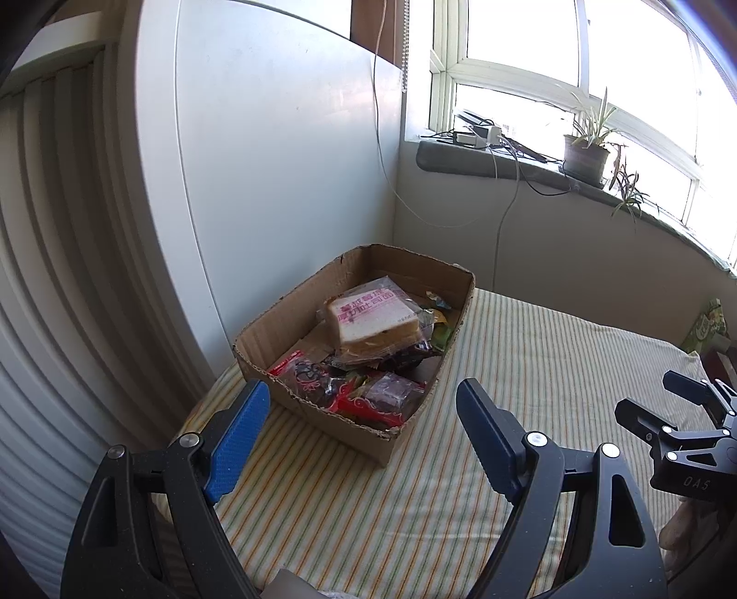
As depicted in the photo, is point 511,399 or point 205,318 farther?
point 511,399

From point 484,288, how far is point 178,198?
76.1cm

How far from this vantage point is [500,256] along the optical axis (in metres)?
0.694

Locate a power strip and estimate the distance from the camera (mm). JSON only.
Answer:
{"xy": [474, 136], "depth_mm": 640}

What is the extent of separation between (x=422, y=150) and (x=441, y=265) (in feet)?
1.445

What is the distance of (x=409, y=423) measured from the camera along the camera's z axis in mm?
184

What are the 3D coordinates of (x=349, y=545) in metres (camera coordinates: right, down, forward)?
(-0.010, 0.176, 0.153)

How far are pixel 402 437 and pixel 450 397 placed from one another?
0.097 m

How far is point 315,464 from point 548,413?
0.245 meters

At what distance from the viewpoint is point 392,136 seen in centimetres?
58.7

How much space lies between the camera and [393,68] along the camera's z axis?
1.544 ft

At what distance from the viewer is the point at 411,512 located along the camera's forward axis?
0.175 m

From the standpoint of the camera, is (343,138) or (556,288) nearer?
(343,138)

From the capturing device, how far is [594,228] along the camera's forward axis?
53.6 centimetres

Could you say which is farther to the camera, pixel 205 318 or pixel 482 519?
pixel 205 318

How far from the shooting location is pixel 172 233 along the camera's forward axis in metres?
0.180

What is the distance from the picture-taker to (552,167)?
0.610m

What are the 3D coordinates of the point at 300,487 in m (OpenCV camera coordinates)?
(-0.051, 0.146, 0.191)

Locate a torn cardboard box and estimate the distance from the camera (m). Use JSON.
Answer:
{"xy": [355, 429], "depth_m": 0.183}
